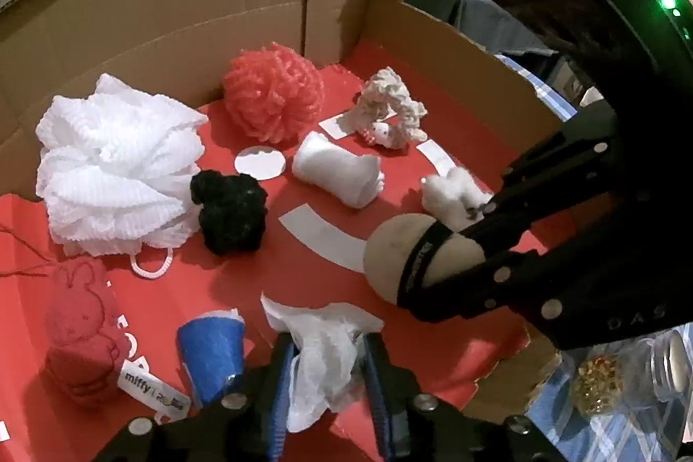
**What would you say the width of the white cloth at (349, 175) is? Tell me briefly.**
Looks like 1.0 in.

**Tell me the actual length of the white cloth at (349, 175). Tell me briefly.**
2.1 in or so.

**Estimate how far the white cloth at (349, 175) lies from the red pouf at (274, 89) in the physical scene. Answer in a sentence.**
That's roughly 2.5 in.

